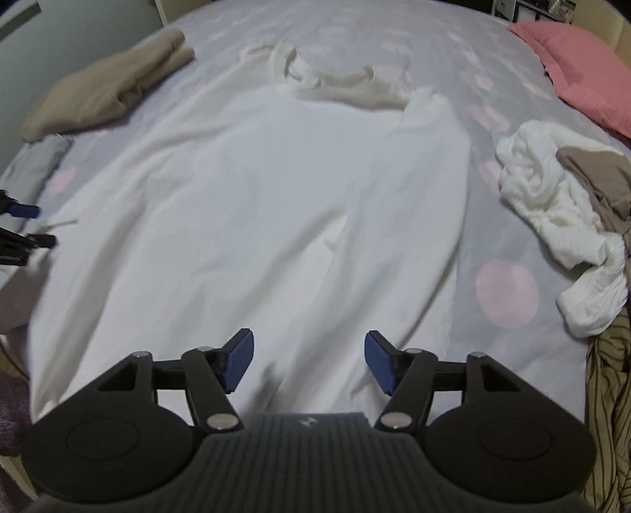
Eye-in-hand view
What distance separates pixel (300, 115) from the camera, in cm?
About 35.4cm.
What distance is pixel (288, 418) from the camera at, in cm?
About 5.8cm.
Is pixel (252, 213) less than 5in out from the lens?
Nope.
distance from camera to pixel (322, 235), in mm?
About 262mm.
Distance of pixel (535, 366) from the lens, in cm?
About 19.1cm.
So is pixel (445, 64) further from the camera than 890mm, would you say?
Nope.
